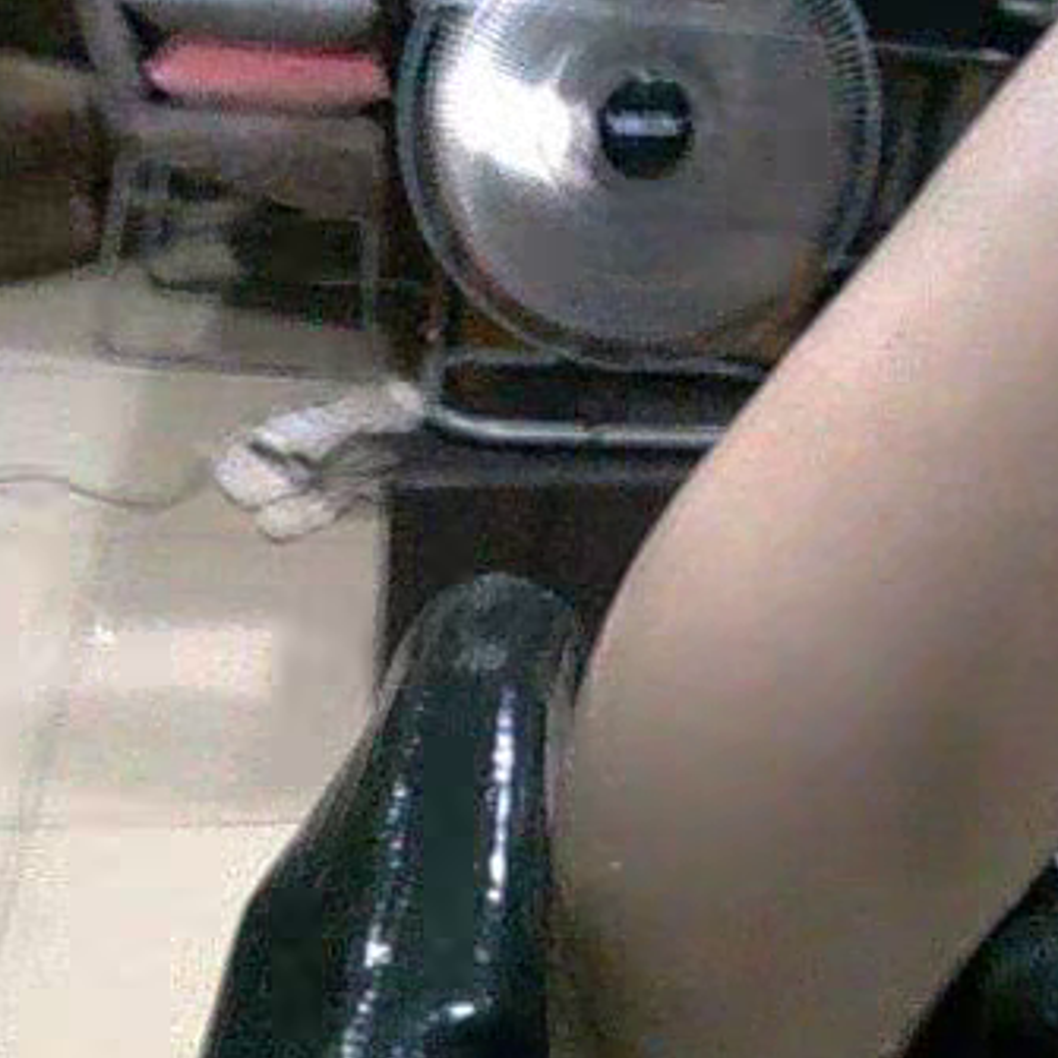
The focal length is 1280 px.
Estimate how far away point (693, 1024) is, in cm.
6.2
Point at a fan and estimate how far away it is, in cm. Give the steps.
Pixel: (642, 108)
Edges: (402, 156), (876, 156)
Span in the image = 876 - 402 = 474 px
Physical span: about 42.7 cm
Distance = focal length * physical span / span in the image = 1280 * 42.7 / 474 = 115.3 cm
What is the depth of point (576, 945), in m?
0.064
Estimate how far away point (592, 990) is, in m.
0.065
